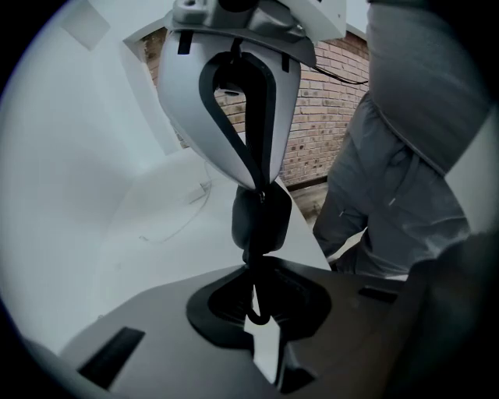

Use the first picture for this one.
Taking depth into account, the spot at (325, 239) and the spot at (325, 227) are 3.2 in apart.
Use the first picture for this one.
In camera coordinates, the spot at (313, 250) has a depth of 6.5 in.
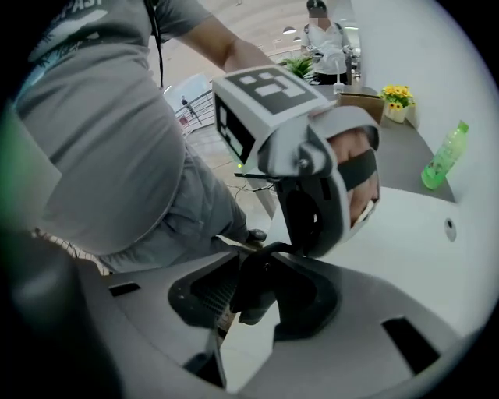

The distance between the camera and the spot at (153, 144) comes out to 5.7 in.
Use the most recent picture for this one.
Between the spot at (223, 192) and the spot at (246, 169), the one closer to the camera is the spot at (246, 169).
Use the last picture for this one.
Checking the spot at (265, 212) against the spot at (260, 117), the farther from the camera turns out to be the spot at (265, 212).
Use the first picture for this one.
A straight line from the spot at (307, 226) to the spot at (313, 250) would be 1.7 in long.
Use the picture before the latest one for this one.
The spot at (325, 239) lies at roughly 17.7 in from the camera.
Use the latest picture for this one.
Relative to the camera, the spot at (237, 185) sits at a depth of 58.0 in.
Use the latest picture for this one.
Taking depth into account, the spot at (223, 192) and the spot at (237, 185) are 42.2 in apart.
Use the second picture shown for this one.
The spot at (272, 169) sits 3.7 in from the camera.
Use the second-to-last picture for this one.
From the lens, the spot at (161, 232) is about 9.1 in away.
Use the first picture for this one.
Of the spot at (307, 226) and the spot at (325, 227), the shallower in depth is the spot at (307, 226).
